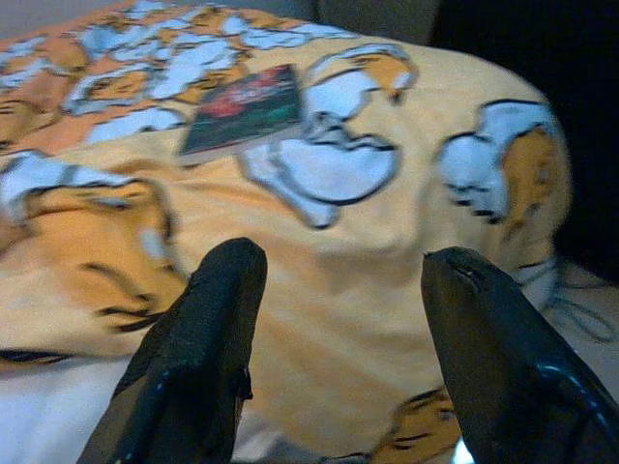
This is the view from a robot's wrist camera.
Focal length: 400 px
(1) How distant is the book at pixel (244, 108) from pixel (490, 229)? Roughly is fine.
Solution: 0.32 metres
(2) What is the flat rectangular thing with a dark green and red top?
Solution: It looks like a book with a dark green and red cover.
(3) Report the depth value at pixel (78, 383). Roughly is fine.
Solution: 0.27 metres
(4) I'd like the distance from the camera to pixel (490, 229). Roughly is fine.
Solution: 0.45 metres
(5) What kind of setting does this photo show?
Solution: A bed with patterned bedding
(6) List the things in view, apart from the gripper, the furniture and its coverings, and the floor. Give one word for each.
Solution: book, cable
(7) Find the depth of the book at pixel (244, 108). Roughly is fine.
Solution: 0.46 metres
